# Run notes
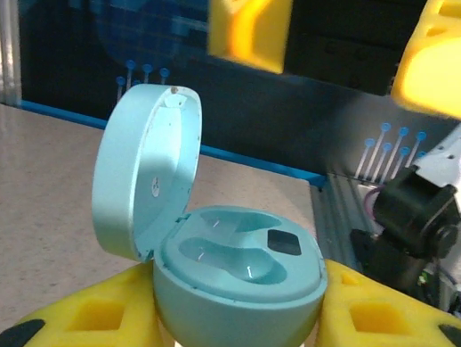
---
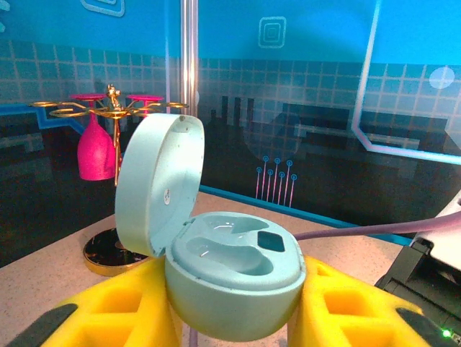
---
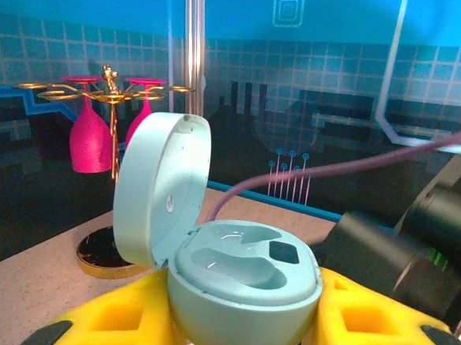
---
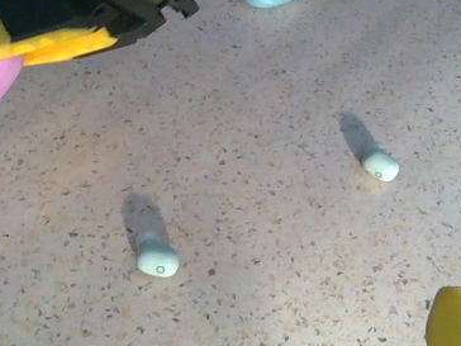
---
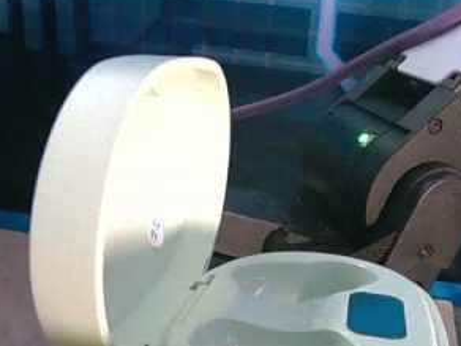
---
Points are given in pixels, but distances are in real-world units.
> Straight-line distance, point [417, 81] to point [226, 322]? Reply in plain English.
Taking depth into account, point [417, 81] and point [226, 322] are 20.4cm apart.
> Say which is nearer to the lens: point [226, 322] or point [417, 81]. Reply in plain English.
When point [226, 322] and point [417, 81] are compared by distance to the camera, the closer is point [226, 322].
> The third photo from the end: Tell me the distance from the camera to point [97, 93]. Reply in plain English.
The depth of point [97, 93] is 49.4cm.
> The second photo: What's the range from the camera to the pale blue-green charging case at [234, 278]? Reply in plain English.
The estimated depth of the pale blue-green charging case at [234, 278] from the camera is 6.4cm.
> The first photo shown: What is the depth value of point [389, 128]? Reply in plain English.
Relative to the camera, point [389, 128] sits at a depth of 68.6cm.
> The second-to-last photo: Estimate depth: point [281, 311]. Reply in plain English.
Measured from the camera, point [281, 311] is 25.1cm away.
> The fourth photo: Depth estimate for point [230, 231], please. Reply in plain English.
Measured from the camera, point [230, 231] is 27.2cm away.
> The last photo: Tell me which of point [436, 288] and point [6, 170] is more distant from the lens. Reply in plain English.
Between point [6, 170] and point [436, 288], the one that lies farther from the camera is point [6, 170].
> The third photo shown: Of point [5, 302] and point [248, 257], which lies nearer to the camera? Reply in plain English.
Out of point [5, 302] and point [248, 257], closest to the camera is point [248, 257].
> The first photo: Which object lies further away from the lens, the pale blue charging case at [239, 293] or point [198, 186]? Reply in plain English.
Ranking the pale blue charging case at [239, 293] and point [198, 186] by depth, the farther comes out as point [198, 186].
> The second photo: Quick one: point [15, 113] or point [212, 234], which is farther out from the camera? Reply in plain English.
Checking point [212, 234] against point [15, 113], the farther from the camera turns out to be point [15, 113].
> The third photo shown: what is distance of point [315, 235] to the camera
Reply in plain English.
The distance between the lens and point [315, 235] is 67.1cm.
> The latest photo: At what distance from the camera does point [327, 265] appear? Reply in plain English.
Relative to the camera, point [327, 265] sits at a depth of 9.7cm.
